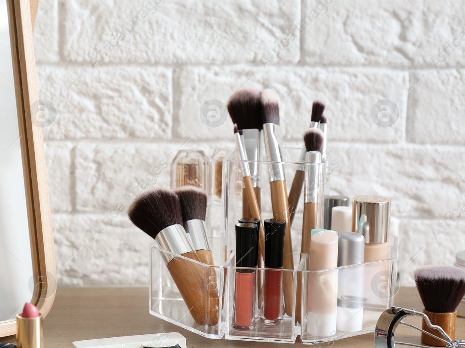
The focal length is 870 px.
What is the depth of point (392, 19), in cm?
95.7
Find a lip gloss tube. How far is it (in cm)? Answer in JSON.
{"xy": [245, 274], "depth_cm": 75.5}
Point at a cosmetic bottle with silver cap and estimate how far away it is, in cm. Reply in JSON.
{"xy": [374, 246], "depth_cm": 79.8}
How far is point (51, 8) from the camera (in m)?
0.96
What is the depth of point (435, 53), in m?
0.96
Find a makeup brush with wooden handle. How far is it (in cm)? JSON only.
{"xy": [278, 183], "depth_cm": 77.5}
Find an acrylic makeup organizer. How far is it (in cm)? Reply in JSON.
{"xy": [227, 273], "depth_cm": 75.7}
